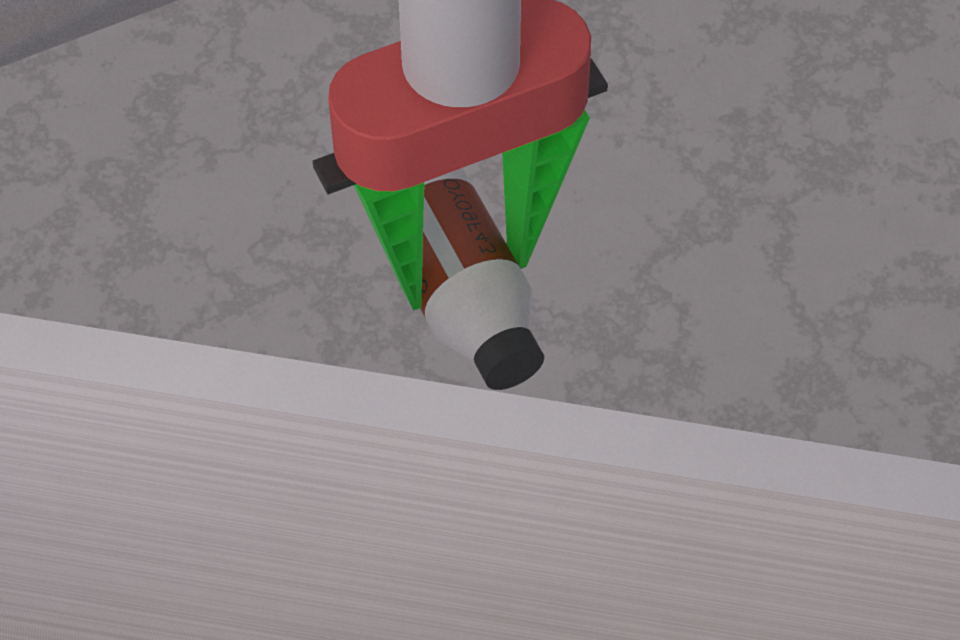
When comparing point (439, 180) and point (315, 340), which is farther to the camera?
point (315, 340)

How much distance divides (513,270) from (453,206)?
0.140 ft

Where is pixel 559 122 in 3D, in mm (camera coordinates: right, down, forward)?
(33, -83, 880)

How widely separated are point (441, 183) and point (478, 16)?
19.9 cm

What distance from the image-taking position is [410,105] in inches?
33.38

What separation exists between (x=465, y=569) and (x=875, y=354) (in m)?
1.260

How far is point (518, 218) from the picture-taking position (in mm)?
961

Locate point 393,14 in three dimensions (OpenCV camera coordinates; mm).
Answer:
(-90, -317, 2179)

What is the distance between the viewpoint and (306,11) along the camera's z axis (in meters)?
2.182

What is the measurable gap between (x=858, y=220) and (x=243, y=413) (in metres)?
1.429

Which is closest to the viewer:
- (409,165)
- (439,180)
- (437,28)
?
(437,28)

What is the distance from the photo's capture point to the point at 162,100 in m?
2.118

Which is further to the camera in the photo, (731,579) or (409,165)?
(409,165)

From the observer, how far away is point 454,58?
81.8 cm

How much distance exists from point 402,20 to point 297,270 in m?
1.194

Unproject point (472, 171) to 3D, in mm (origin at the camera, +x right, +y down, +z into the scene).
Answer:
(-7, -146, 2070)

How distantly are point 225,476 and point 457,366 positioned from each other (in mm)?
1225

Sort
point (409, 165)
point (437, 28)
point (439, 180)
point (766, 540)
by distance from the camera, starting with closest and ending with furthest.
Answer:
point (766, 540)
point (437, 28)
point (409, 165)
point (439, 180)

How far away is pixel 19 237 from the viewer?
2.028 metres

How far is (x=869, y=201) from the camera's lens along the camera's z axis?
6.722ft

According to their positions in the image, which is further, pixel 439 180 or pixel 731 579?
pixel 439 180

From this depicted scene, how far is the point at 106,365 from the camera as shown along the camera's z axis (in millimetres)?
689

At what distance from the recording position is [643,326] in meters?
1.972
